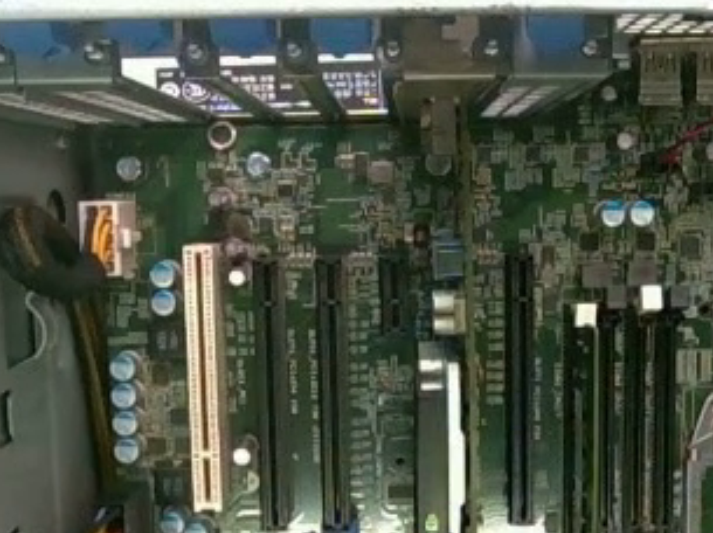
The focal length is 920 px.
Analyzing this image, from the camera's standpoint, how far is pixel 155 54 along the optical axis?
0.639 ft

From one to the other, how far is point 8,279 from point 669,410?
20.8 centimetres

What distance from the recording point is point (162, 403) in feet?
1.02

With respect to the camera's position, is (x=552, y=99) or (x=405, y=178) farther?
(x=405, y=178)

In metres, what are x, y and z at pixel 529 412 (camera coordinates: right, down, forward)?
(0.058, 0.049, 0.301)

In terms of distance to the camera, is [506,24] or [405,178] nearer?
[506,24]

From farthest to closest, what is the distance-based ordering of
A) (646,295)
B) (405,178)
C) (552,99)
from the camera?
(405,178), (646,295), (552,99)

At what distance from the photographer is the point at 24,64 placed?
0.20 metres

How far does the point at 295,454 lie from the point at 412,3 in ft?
0.63

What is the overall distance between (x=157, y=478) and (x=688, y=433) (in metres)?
0.18

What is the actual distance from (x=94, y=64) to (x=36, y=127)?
0.295 ft

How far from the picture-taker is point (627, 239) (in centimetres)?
29.8

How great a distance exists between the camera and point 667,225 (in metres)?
0.30

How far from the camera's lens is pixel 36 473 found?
271 mm

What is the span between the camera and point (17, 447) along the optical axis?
0.26 m

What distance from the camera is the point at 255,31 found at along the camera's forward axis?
0.18 meters

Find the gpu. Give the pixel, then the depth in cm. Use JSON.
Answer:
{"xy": [435, 501], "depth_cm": 23.7}

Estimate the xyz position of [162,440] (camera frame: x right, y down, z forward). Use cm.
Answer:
(-6.4, 5.8, 31.0)
